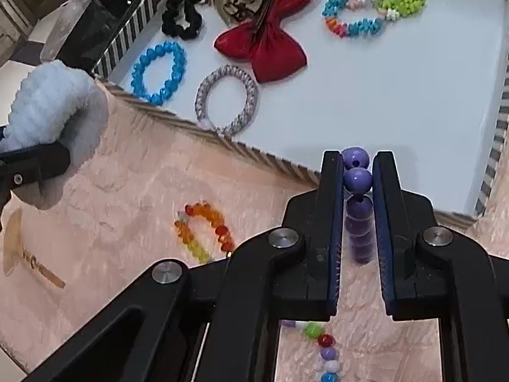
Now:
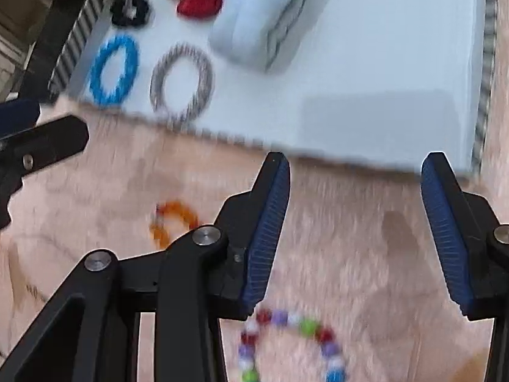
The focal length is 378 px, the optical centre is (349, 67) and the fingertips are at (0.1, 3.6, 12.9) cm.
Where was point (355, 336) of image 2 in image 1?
[353, 343]
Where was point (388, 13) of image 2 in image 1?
[420, 77]
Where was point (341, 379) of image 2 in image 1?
[334, 381]
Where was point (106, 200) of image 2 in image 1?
[130, 190]
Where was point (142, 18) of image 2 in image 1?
[194, 31]
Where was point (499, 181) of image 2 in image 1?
[493, 230]
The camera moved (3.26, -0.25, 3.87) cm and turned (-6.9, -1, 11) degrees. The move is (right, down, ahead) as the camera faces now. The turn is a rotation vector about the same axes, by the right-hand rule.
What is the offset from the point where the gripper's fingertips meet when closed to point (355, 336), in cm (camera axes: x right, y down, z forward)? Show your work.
In image 1: (353, 343)
Lens distortion: too large to triangulate
Estimated depth ≈ 16.6 cm
Right of the camera ≈ 0.3 cm
Down from the camera ≈ 14.5 cm
Offset = (right, down, depth) - fingertips = (0.3, 14.5, 16.6) - (0.1, 3.6, 12.9) = (0.2, 10.9, 3.7) cm
Between the fingers? no
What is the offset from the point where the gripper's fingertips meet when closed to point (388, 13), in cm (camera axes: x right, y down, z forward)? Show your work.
In image 1: (420, 77)
Lens distortion: small
Without the rotation = (420, 77) rotated by (6.9, 1, -11) degrees = (424, 17)
Disparity in x = 424 - 388 = 36 px
Pixels from centre = 424 - 349 = 75 px
Depth = (focal length * move right - pixels from centre * move ahead) / disparity = (378 * 3.26 - 75 * 3.87) / 36 = (1232.28 - 290.25) / 36 = 942.03 / 36 = 26.2 cm
Right of the camera = (x - centre x) * depth / focal length = (388 - 349) * 26.2 / 378 = 2.7 cm
Down from the camera = (y - centre y) * depth / focal length = (13 - 67) * 26.2 / 378 = -3.7 cm
Offset = (right, down, depth) - fingertips = (2.7, -3.7, 26.2) - (0.1, 3.6, 12.9) = (2.6, -7.3, 13.3) cm
Between the fingers? no
